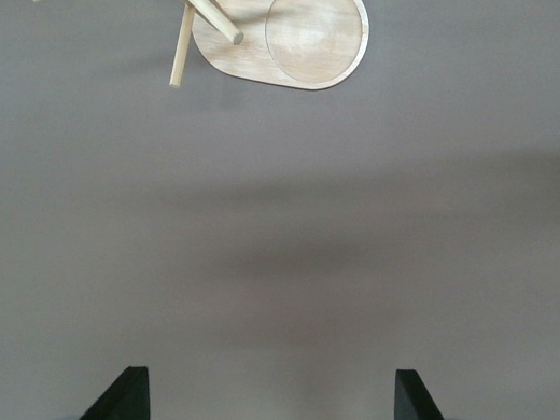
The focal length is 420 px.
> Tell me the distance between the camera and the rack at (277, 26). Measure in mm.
About 515 mm.
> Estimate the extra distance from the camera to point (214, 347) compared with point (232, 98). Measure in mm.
About 95 mm.
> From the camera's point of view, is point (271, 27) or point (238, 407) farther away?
Point (238, 407).
